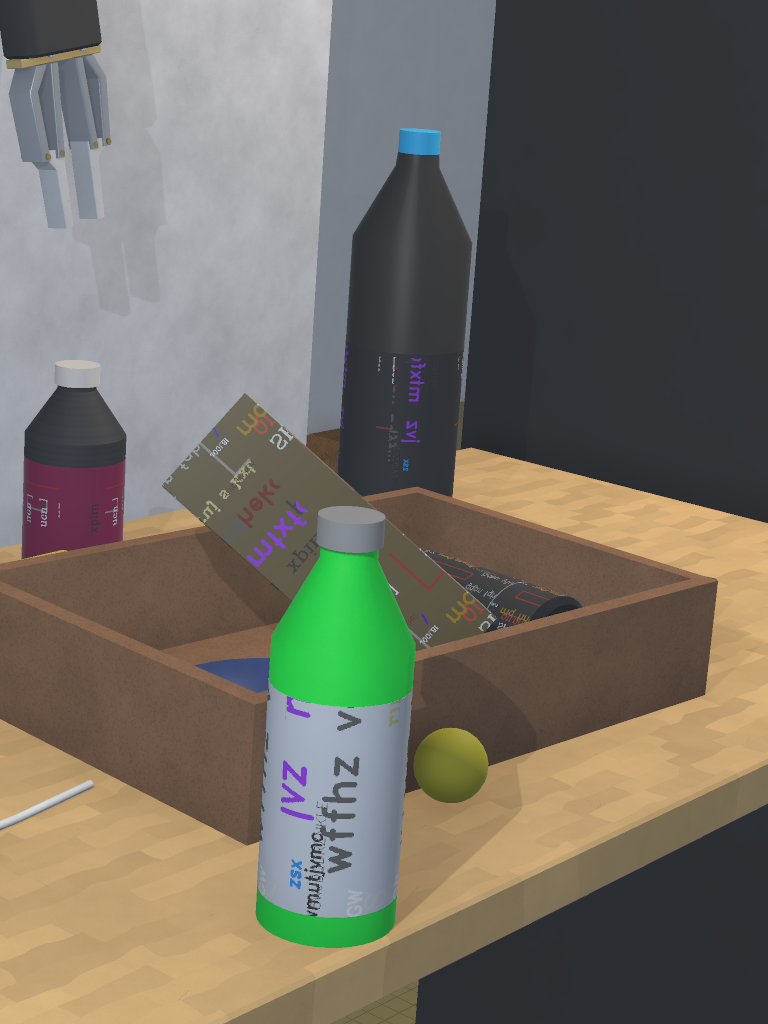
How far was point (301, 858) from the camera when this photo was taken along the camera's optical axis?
3.062 ft

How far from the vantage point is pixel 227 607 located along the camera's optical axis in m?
1.342

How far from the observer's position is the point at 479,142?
595.8 centimetres

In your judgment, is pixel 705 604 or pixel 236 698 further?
pixel 705 604

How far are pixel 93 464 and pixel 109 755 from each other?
0.313m

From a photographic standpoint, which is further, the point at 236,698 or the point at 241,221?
the point at 241,221

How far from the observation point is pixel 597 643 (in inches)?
47.73

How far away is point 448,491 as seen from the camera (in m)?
1.561

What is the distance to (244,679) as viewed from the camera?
1.237 meters

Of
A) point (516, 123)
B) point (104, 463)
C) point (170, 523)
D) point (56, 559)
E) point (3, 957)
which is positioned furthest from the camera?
point (516, 123)

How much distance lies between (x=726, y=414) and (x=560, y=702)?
0.597 meters

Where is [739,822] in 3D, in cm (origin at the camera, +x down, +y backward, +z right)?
(26.6, -179.0, 30.5)

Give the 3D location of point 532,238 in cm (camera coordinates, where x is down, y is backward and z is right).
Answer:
(-24.0, -183.7, 13.1)

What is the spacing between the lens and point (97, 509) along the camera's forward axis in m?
1.390

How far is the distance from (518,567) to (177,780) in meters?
0.382

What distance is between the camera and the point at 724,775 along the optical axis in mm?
1177

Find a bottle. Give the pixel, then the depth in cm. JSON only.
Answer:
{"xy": [405, 330], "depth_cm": 150.3}

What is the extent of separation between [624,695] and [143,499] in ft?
2.563
